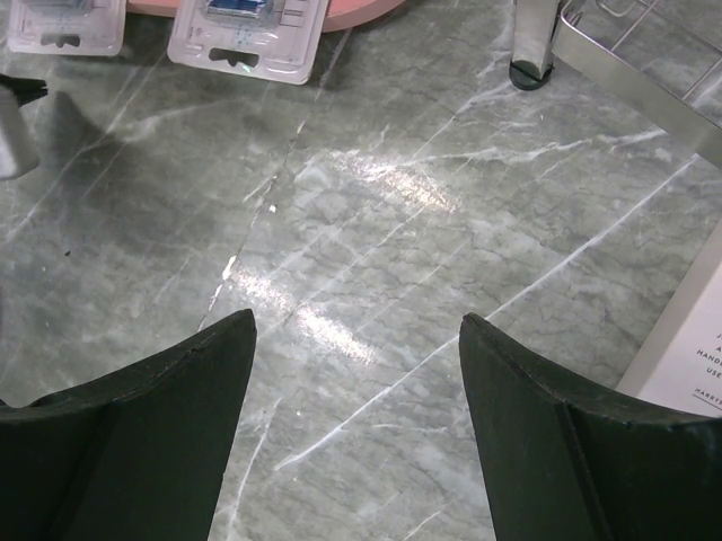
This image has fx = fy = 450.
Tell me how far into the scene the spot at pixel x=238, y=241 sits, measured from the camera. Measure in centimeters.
30.4 centimeters
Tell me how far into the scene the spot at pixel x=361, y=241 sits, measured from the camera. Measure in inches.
11.0 inches
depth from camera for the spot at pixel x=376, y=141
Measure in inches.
10.9 inches
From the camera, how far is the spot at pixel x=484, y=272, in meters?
0.259 meters
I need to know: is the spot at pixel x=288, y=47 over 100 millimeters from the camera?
yes
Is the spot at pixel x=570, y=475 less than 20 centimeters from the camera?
yes
